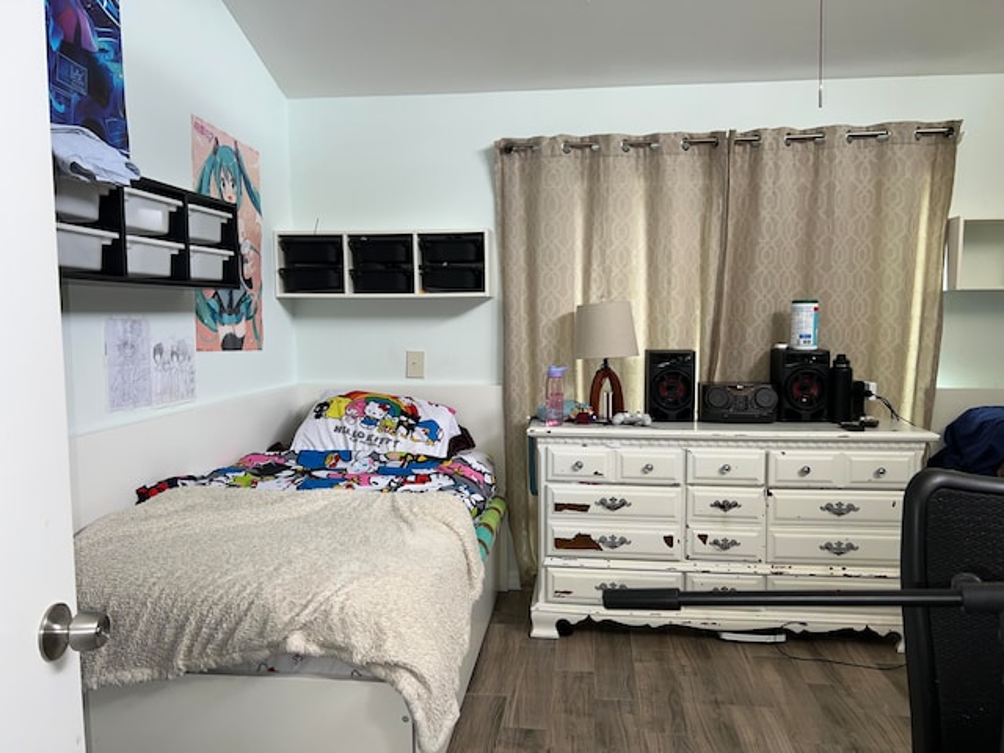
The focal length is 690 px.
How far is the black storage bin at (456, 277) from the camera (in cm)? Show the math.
Opposite edges: (421, 279), (485, 279)
Physical size ≈ 27.7 cm
Size in pixels = 485 - 421 = 64 px
Distance from the camera = focal length * physical size / size in pixels = 690 * 27.7 / 64 = 298.6 cm
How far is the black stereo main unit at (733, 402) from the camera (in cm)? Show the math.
Opposite edges: (697, 402), (778, 403)
Physical size ≈ 31.9 cm
Size in pixels = sqrt((778 - 697)^2 + (403 - 402)^2) = 81 px
Distance from the camera = focal length * physical size / size in pixels = 690 * 31.9 / 81 = 271.7 cm
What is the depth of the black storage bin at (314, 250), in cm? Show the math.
Opposite edges: (279, 250), (343, 250)
Physical size ≈ 28.4 cm
Size in pixels = 343 - 279 = 64 px
Distance from the camera = focal length * physical size / size in pixels = 690 * 28.4 / 64 = 306.2 cm
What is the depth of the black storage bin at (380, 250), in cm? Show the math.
Opposite edges: (349, 250), (412, 250)
Physical size ≈ 27.3 cm
Size in pixels = 412 - 349 = 63 px
Distance from the camera = focal length * physical size / size in pixels = 690 * 27.3 / 63 = 299.0 cm
